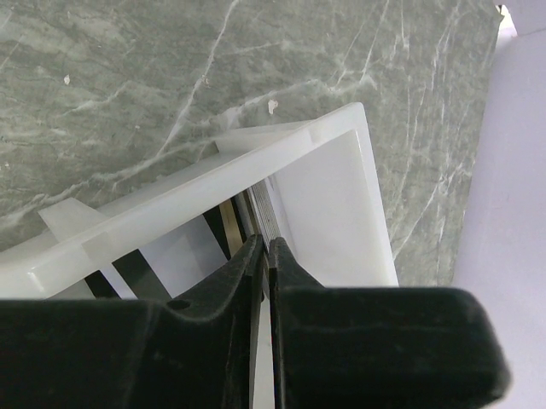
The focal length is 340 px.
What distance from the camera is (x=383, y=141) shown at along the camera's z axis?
0.304 metres

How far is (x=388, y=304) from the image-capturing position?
0.033m

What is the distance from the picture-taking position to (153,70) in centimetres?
16.9

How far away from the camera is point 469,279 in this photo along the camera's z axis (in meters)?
0.472

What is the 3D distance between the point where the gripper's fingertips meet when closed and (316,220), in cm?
5.8

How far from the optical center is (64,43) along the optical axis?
0.473 ft

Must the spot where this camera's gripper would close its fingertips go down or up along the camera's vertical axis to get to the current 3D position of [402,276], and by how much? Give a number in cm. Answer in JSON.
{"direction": "down", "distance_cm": 6.1}

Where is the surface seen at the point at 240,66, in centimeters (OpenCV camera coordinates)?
(-2.4, -8.2, 20.1)

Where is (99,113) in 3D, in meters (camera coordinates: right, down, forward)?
(-0.084, -0.041, 0.156)

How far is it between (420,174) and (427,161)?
0.066 feet

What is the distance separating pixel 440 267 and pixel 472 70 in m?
0.245

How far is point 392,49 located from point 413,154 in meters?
0.103

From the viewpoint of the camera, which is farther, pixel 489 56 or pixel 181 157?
pixel 489 56

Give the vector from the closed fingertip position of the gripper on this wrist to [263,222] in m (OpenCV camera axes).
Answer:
(-0.007, -0.004, 0.053)

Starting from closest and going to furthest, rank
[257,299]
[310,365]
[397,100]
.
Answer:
[310,365] → [257,299] → [397,100]

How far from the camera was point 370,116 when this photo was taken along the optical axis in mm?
287

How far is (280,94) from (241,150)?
7.0 centimetres

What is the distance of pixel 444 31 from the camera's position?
35.4 cm

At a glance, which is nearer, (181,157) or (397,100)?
(181,157)

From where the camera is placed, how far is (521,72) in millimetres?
476

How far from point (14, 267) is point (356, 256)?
154mm

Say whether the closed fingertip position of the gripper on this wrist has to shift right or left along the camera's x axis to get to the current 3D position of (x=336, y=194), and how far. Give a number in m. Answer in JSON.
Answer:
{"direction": "right", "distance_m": 0.034}

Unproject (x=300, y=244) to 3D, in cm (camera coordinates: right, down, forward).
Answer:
(1.4, 2.9, 22.7)

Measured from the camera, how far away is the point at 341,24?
0.253 metres

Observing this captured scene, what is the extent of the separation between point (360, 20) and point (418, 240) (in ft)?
0.754

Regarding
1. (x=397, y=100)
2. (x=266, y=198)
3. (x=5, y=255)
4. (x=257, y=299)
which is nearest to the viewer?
(x=257, y=299)

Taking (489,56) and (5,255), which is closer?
(5,255)
